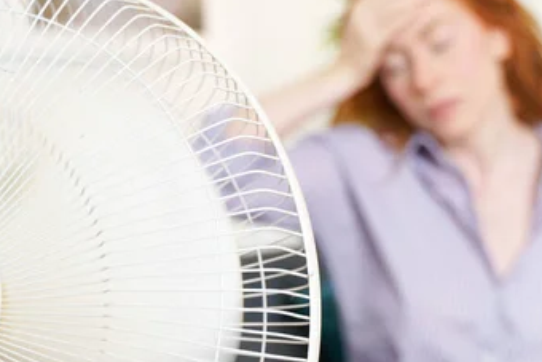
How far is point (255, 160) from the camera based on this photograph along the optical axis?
2.28ft

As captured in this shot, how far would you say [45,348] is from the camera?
2.05 feet

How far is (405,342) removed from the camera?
1264mm

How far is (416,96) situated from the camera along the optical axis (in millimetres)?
1342

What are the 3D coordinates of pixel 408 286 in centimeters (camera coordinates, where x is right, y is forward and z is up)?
(16, 127, -12)

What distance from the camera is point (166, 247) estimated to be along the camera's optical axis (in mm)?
621

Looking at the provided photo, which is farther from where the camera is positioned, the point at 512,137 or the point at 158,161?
the point at 512,137

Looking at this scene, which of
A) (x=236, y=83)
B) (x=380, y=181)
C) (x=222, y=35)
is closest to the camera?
(x=236, y=83)

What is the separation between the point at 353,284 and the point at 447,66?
0.93ft

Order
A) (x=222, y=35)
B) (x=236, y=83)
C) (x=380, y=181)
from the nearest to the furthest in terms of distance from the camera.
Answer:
1. (x=236, y=83)
2. (x=380, y=181)
3. (x=222, y=35)

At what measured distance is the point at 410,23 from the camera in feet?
4.31

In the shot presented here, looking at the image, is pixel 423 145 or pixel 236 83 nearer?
pixel 236 83

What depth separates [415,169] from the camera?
1352 millimetres

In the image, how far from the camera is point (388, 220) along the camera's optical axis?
1.31 m

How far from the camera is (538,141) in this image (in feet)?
4.65

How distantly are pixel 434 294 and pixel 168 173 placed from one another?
698 millimetres

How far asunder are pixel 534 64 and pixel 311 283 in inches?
35.6

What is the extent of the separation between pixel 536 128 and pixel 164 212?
0.90 meters

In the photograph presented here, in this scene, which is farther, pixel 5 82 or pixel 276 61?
pixel 276 61

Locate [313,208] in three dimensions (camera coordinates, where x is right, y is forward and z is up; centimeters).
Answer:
(5, 134, -3)

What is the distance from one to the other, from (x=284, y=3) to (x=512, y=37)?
1.04 meters

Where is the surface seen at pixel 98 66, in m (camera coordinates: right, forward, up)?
(-0.10, 0.66, 0.07)

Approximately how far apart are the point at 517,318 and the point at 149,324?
0.74m
